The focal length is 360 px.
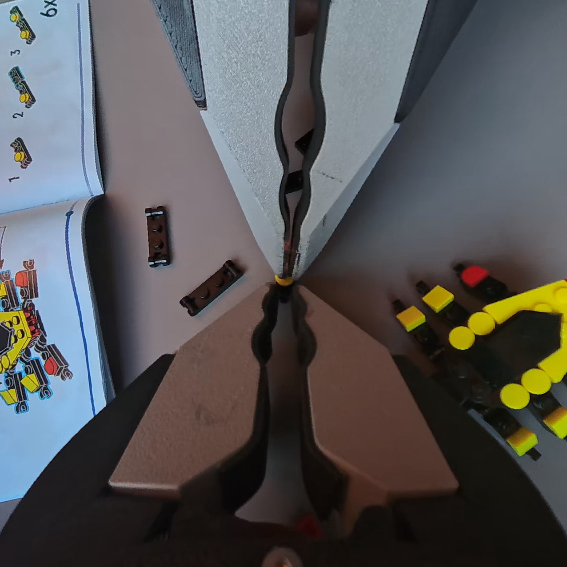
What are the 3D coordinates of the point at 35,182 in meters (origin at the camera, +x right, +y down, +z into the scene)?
(-0.116, -0.046, 0.176)

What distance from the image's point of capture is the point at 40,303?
0.466 ft

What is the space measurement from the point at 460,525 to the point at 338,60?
0.368 feet

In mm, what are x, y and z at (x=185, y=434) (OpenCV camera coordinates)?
(-20, 32, 71)

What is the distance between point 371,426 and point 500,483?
0.081 ft

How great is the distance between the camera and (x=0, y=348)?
0.14 metres

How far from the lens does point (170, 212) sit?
0.17 m

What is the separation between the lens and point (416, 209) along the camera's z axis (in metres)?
0.17

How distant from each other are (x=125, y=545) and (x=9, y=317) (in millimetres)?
126

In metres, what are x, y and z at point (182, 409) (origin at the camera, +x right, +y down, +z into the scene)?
(-0.022, 0.029, 0.077)

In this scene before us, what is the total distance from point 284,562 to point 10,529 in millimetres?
45

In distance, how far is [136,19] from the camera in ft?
0.70

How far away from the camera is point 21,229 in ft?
0.50

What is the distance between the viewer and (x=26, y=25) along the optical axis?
216 millimetres

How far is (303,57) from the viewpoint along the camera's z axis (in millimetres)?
199

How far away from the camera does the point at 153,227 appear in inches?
6.52
